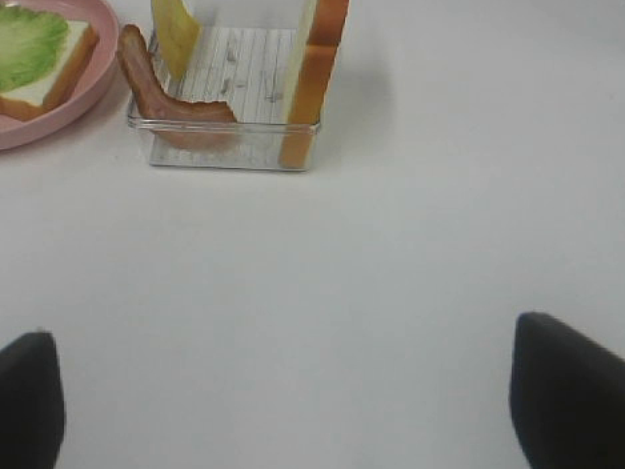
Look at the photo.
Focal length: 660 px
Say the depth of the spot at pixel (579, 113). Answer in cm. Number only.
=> 52.0
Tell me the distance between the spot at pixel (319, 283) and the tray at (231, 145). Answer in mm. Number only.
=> 114
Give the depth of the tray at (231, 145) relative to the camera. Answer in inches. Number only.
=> 17.8
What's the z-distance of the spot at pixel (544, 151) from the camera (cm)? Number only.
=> 49.4
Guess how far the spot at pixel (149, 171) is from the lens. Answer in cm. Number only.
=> 47.1
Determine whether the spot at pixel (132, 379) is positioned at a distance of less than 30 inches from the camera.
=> yes
